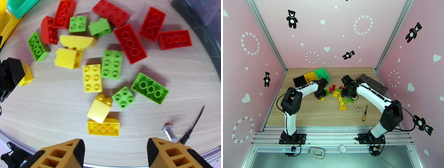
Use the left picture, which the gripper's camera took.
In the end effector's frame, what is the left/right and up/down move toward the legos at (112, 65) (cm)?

0.6 centimetres to the left, 2.9 centimetres up

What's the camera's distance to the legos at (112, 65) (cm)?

About 19.0 centimetres

